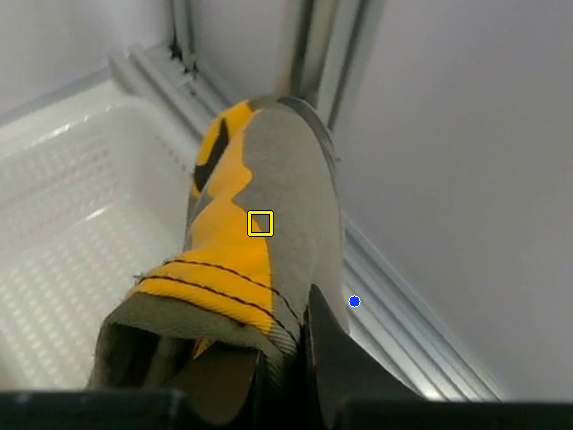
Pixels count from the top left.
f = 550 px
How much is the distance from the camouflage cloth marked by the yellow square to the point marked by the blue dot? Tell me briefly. Looks like 0.407 meters.
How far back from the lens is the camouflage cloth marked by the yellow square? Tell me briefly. It's roughly 0.122 meters from the lens.
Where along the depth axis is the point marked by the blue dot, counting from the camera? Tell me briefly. Close to 0.515 meters.
